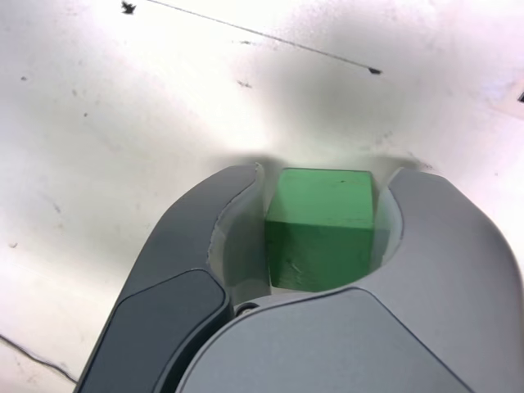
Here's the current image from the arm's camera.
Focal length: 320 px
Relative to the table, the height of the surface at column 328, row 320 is 9.7 cm.
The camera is 13.3 cm above the table.
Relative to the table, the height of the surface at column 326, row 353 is 10.3 cm.
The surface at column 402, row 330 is 9.7 cm above the table.
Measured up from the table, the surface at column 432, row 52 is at 0.0 cm.
